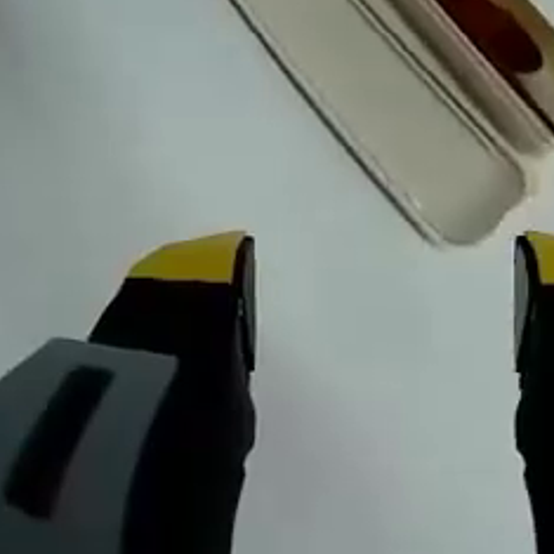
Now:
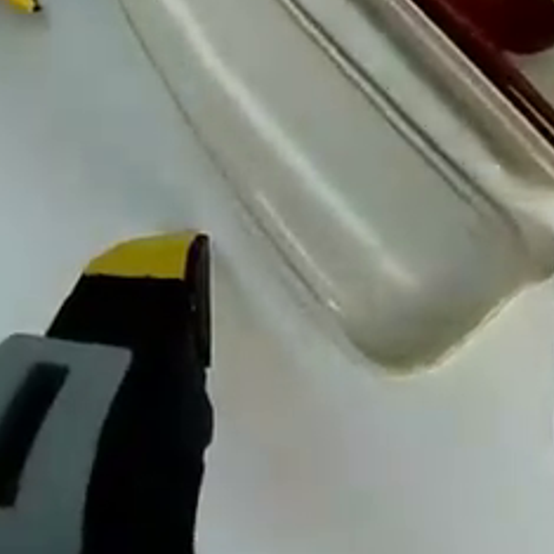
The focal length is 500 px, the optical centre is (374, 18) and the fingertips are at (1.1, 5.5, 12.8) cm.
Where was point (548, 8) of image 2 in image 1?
[532, 48]
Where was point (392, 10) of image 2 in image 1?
[431, 21]
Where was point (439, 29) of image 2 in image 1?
[466, 41]
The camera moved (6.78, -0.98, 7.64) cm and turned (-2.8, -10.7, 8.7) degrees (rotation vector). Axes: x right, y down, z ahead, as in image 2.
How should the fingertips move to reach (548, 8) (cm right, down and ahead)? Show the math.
Same point in image 1: (532, 48)
Lens distortion: small
With the camera's turn undone = (532, 48) rotated by (2.8, 10.7, -8.7) degrees = (643, -9)
Shift in x = 643 − 548 = 95 px
Pixels from centre = 643 − 374 = 269 px
Depth = (focal length × move right − pixels from centre × move ahead) ÷ shift = (500 × 6.78 − 269 × 7.64) ÷ 95 = (3390 − 2055.16) ÷ 95 = 1334.84 ÷ 95 = 14.1 cm
Right of the camera ≈ 5.1 cm
Down from the camera ≈ -0.3 cm
Offset = (right, down, depth) − fingertips = (5.1, -0.3, 14.1) − (1.1, 5.5, 12.8) = (4.0, -5.8, 1.3) cm
Would closing now pinch that exact spot? no
